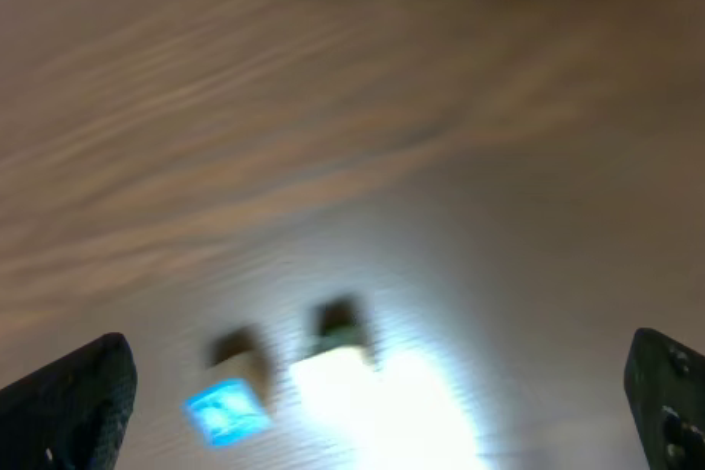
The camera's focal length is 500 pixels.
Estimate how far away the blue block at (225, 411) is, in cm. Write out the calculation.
Actual size ≈ 3.1 cm
Opposite edges: (212, 387), (240, 438)
Size in pixels = sqrt((240 - 212)^2 + (438 - 387)^2) = 58 px
Depth = focal length * actual size / size in pixels = 500 * 3.1 / 58 = 26.7 cm
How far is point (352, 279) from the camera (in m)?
0.272
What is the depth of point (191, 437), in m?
0.288
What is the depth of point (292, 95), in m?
0.259
